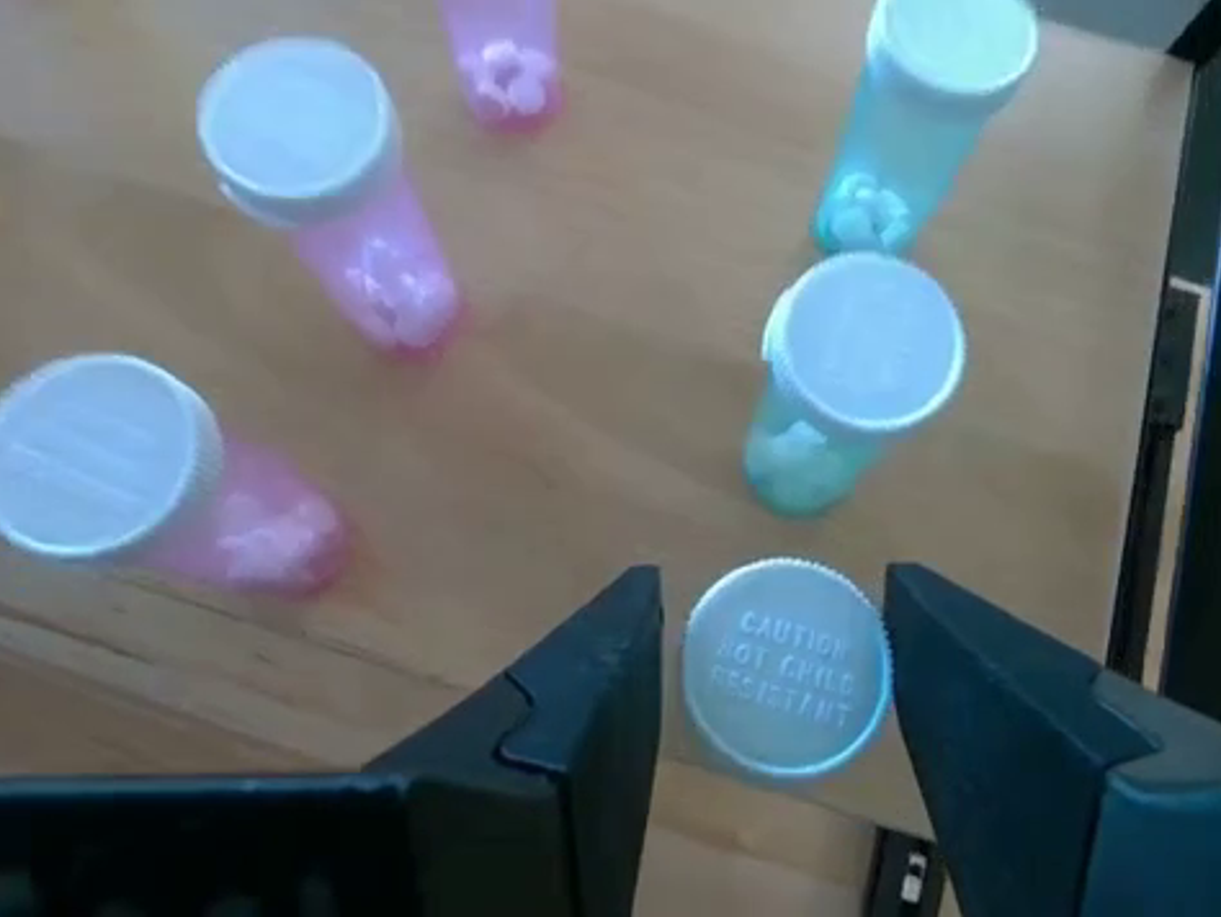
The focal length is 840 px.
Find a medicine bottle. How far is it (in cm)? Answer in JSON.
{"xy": [784, 665], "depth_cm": 9.9}
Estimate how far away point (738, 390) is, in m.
0.177
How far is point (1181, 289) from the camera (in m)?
0.191
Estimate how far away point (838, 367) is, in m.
0.111
